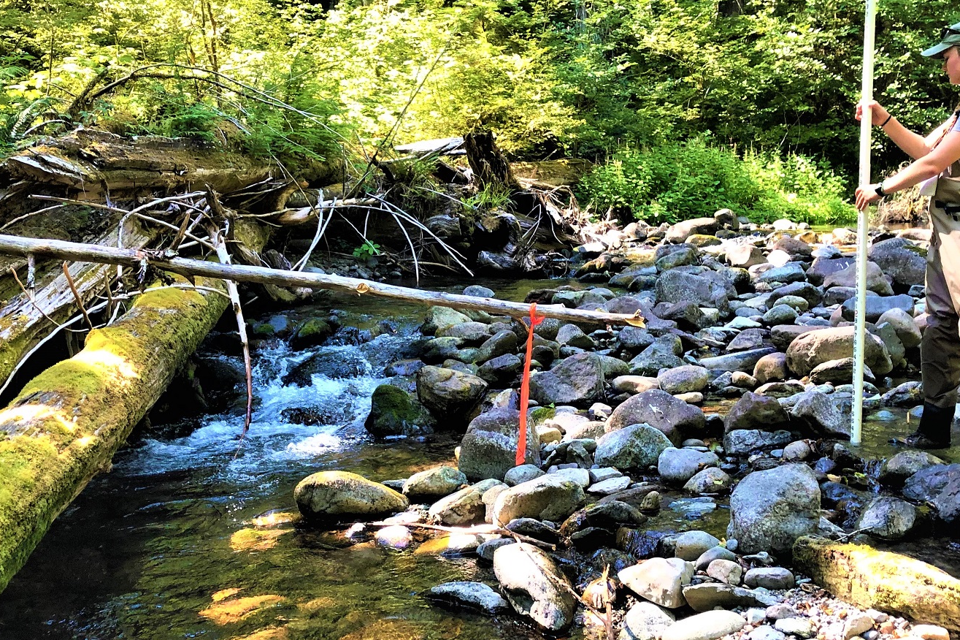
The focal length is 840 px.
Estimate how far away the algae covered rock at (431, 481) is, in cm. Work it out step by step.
Edge pixels: (404, 493), (465, 475)
True size: about 38.7 cm
Apparent size = sqrt((465 - 404)^2 + (493 - 475)^2) = 64 px
Distance from the camera = focal length * true size / apparent size = 840 * 38.7 / 64 = 507.9 cm
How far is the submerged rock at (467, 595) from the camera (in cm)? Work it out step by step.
Edge pixels: (427, 590), (508, 607)
True size: about 37.4 cm
Apparent size = sqrt((508 - 427)^2 + (607 - 590)^2) = 83 px
Distance from the camera = focal length * true size / apparent size = 840 * 37.4 / 83 = 378.5 cm
